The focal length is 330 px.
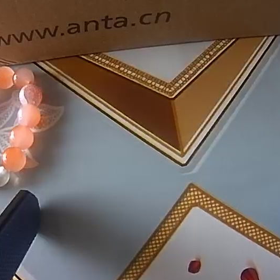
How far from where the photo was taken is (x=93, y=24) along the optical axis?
12.1 cm

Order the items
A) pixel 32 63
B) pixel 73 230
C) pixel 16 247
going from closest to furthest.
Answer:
pixel 16 247
pixel 73 230
pixel 32 63

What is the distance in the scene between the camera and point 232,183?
0.385 feet

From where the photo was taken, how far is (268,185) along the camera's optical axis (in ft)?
0.379

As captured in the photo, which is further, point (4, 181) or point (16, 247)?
point (4, 181)

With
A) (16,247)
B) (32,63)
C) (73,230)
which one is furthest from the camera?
(32,63)

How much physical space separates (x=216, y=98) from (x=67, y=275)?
9.1 centimetres

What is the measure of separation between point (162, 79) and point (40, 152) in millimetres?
59

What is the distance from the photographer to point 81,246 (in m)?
0.115

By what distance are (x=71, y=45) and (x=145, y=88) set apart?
0.121 feet

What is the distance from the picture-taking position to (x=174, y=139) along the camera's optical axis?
0.125m

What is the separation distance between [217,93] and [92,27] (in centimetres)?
5.8

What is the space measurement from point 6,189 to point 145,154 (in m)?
0.059

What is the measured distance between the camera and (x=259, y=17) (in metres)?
0.122

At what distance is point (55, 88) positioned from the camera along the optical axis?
0.138m

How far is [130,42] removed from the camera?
0.442ft

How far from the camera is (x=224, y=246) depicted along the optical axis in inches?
4.34

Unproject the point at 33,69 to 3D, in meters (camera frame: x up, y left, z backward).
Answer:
(0.031, 0.050, -0.142)

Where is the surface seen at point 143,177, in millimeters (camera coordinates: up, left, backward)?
(-14, -1, -122)

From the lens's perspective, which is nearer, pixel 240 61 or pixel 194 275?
pixel 194 275

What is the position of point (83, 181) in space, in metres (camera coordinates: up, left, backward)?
(-0.016, 0.022, -0.123)

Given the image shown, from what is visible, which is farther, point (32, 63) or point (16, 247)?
point (32, 63)

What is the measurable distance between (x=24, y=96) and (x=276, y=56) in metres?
0.112
